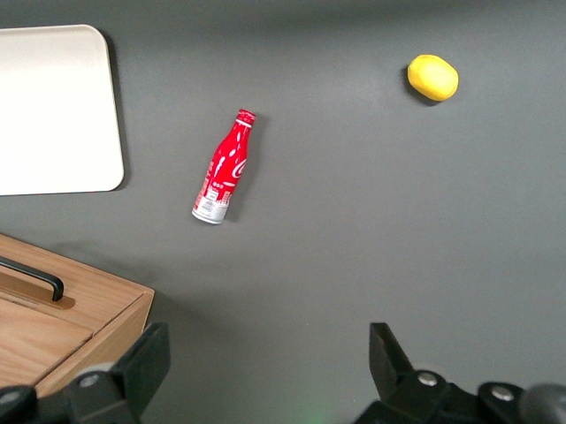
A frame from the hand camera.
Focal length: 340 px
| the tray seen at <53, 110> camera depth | 57.0 centimetres |
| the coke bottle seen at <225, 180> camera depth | 55.1 centimetres |
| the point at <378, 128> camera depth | 56.2 centimetres |
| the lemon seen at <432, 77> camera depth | 49.8 centimetres |
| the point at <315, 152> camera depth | 57.2 centimetres |
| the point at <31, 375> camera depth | 34.0 centimetres |
